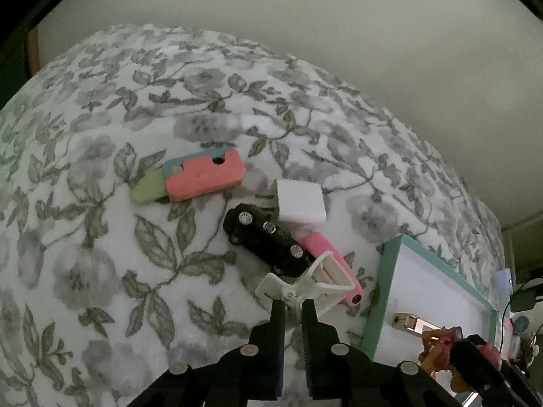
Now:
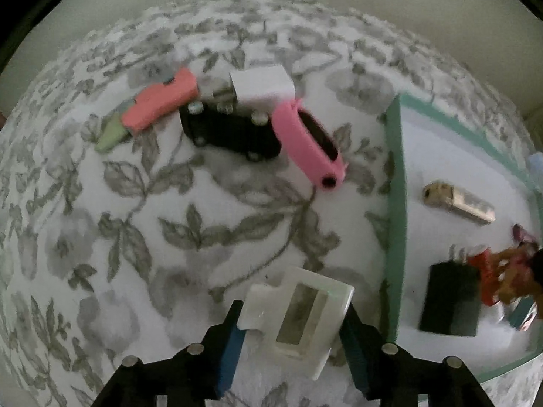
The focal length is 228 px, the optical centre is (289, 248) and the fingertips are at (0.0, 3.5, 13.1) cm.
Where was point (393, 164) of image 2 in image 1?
[378, 294]
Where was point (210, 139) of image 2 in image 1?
[244, 242]
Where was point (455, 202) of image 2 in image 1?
[415, 330]
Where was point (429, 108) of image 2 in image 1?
[420, 247]
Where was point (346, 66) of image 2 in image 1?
[367, 191]
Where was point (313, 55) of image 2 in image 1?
[344, 174]
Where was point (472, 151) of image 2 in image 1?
[444, 279]
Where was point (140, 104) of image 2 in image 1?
[186, 174]
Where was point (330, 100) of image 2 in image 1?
[346, 225]
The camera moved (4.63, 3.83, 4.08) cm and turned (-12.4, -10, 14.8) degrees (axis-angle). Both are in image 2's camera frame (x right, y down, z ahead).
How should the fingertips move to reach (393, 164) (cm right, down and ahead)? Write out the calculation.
In image 1: (378, 294)
Lens distortion: too large to triangulate
Depth by eye ≈ 14.8 cm
Right of the camera ≈ 7.7 cm
Down from the camera ≈ -6.2 cm
Offset = (right, down, depth) − fingertips = (7.7, -6.2, 14.8) − (0.0, 3.5, 13.1) = (7.7, -9.7, 1.7) cm
Between the fingers? no
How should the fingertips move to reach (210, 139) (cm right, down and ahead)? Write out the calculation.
In image 1: (244, 242)
Lens distortion: too large to triangulate
Depth by eye ≈ 13.7 cm
Right of the camera ≈ -5.5 cm
Down from the camera ≈ -7.5 cm
Offset = (right, down, depth) − fingertips = (-5.5, -7.5, 13.7) − (0.0, 3.5, 13.1) = (-5.5, -11.0, 0.6) cm
Between the fingers? no
